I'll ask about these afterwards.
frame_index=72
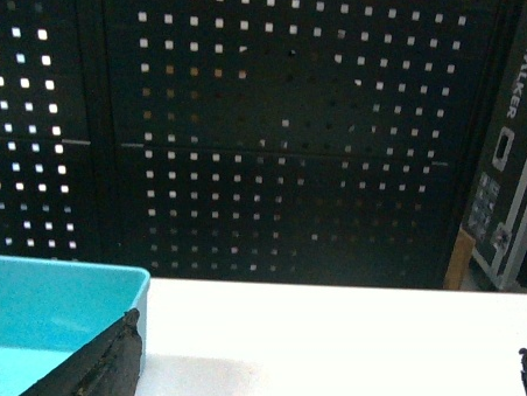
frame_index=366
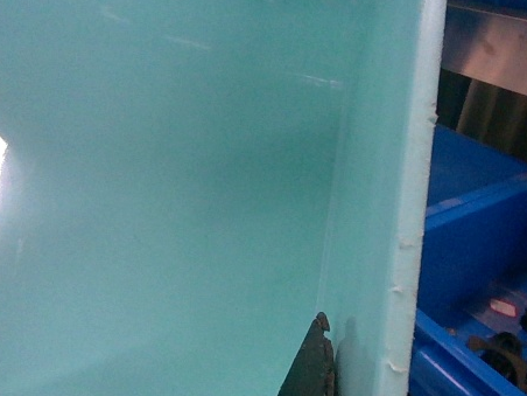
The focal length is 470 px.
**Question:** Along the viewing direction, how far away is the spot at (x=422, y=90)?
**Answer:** ~0.066 m

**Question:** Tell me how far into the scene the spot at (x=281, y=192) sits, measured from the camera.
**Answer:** ~0.170 m

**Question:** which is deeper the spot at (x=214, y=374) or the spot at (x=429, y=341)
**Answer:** The spot at (x=429, y=341)

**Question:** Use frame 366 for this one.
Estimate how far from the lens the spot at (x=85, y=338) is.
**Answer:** ~0.169 m

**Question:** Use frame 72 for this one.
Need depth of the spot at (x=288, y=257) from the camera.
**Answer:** ~0.877 m

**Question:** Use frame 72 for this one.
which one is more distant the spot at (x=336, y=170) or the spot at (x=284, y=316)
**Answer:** The spot at (x=336, y=170)

